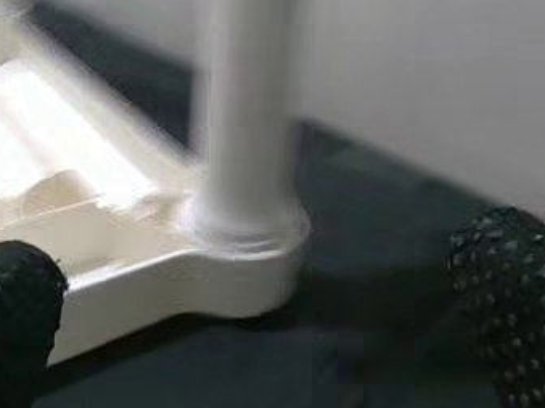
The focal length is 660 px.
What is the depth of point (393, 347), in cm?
34.0
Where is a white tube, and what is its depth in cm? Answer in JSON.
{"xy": [238, 216], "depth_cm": 34.3}
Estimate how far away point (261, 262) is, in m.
0.339
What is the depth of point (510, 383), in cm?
8.3
